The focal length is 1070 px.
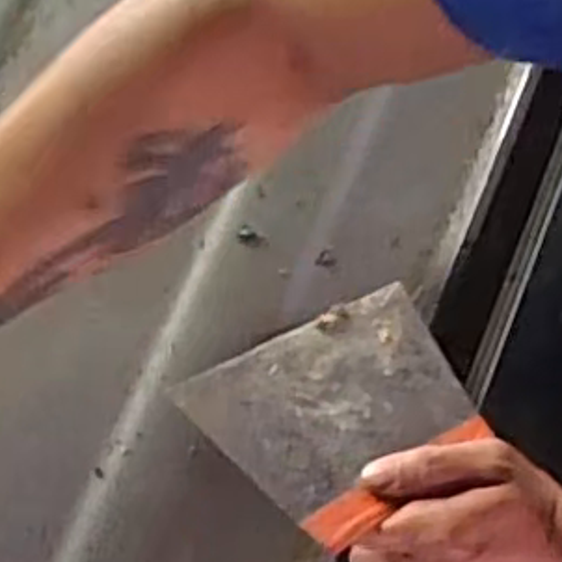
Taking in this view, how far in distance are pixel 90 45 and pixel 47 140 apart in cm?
3.7

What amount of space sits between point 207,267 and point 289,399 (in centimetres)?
9.4

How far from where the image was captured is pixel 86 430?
1.751 feet

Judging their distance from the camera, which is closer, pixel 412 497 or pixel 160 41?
pixel 160 41

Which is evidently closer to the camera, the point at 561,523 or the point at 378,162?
the point at 561,523

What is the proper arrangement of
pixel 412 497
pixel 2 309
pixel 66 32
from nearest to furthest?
pixel 2 309 → pixel 412 497 → pixel 66 32

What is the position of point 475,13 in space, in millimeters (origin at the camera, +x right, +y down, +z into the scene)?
(53, -72, 295)

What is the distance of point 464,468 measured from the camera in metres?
0.475

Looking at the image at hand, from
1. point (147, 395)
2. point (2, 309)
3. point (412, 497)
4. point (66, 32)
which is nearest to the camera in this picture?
point (2, 309)

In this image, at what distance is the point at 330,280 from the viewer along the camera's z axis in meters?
0.564

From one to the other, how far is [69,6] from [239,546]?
0.307 m

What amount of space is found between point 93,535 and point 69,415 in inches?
2.48

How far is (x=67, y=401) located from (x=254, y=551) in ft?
0.395

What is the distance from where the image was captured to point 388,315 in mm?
548

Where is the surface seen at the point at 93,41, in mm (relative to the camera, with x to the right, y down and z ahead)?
(-66, -84, 384)

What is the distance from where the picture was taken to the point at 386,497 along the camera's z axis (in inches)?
18.68

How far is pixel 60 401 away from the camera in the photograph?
0.538 metres

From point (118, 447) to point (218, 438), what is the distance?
70 millimetres

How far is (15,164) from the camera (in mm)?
386

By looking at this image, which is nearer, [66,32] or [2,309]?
[2,309]

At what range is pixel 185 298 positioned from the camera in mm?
551

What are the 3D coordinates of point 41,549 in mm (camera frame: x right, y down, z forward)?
(-115, 129, 510)

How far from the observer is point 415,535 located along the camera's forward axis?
0.464m
